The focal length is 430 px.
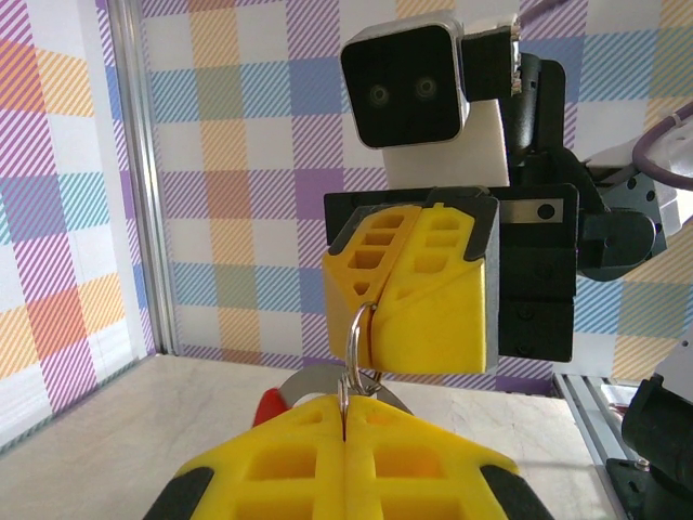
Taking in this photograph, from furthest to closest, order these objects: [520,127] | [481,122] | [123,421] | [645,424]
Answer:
[123,421] > [645,424] > [520,127] > [481,122]

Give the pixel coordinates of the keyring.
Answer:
(356, 336)

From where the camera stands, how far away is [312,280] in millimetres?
779

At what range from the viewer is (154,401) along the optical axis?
2.130ft

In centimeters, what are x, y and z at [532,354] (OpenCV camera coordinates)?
(7.3, 3.6, 16.2)

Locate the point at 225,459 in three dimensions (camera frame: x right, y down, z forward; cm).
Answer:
(-1.8, 3.1, 6.6)

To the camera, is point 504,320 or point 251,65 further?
point 251,65

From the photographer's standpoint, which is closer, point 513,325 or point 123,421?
point 513,325

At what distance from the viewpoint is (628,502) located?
16.68 inches

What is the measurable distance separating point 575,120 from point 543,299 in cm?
56.6

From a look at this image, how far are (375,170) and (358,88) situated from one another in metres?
0.552

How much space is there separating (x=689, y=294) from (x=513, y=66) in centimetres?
66.9

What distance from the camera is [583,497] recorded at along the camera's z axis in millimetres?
447

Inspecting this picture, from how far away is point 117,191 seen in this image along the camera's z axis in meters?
0.758

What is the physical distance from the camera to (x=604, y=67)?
0.589 m

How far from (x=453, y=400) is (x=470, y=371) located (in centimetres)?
56.8

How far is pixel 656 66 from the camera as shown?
1.883ft

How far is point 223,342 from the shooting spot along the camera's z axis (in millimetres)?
861
